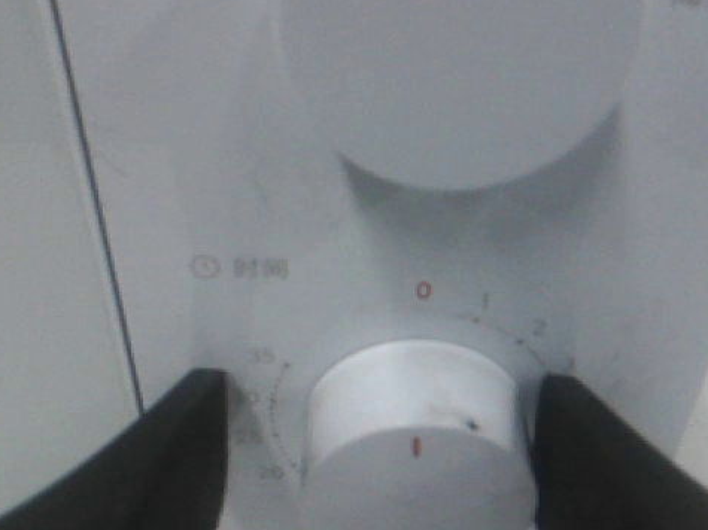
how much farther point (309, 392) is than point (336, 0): 5.1 centimeters
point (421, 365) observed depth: 11.1 centimeters
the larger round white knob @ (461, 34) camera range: 7.2 centimeters
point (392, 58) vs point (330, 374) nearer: Point (392, 58)
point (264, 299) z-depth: 11.3 centimeters
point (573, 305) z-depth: 11.1 centimeters
